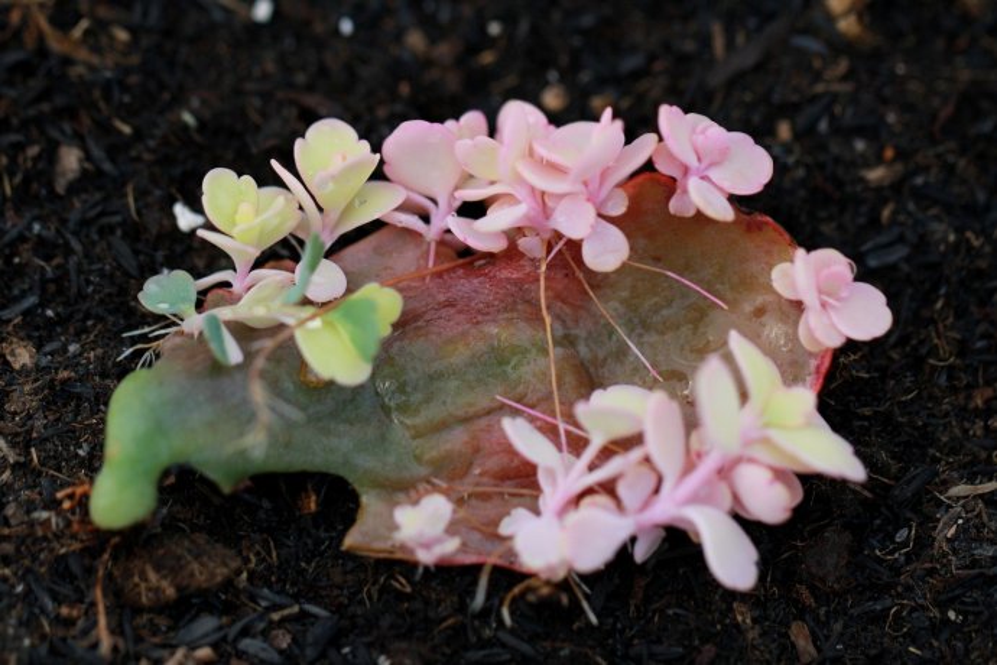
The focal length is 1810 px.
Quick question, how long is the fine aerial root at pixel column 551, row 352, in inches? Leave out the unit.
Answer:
0.8
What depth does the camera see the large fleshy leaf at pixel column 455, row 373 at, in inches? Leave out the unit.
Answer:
6.6
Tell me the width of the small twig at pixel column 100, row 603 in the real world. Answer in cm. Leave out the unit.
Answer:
0.1
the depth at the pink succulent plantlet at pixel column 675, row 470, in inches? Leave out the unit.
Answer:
6.0
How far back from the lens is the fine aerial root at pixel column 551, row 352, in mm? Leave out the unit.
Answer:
167
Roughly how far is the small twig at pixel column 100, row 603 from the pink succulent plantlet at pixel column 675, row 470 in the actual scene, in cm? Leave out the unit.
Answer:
5.2
